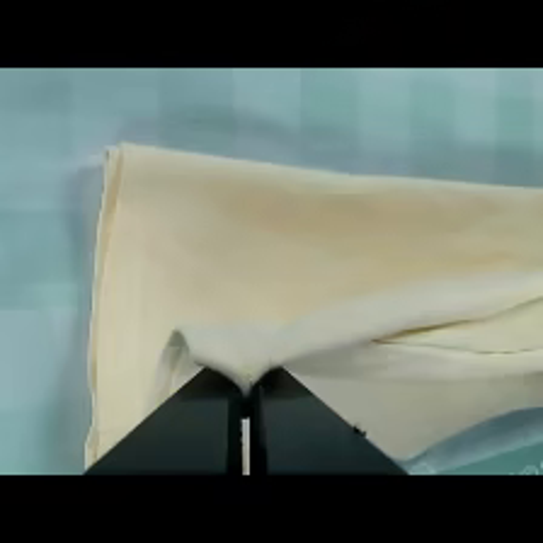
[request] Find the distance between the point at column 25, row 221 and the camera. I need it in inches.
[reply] 9.4 inches.
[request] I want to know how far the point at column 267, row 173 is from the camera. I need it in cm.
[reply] 28.9 centimeters.
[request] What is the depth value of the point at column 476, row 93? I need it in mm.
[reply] 371 millimeters.
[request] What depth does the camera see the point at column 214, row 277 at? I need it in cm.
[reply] 28.0 centimeters.
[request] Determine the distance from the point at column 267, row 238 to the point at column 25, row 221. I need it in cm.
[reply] 11.4 centimeters.
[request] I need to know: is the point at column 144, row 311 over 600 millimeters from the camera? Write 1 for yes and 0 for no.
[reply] 0
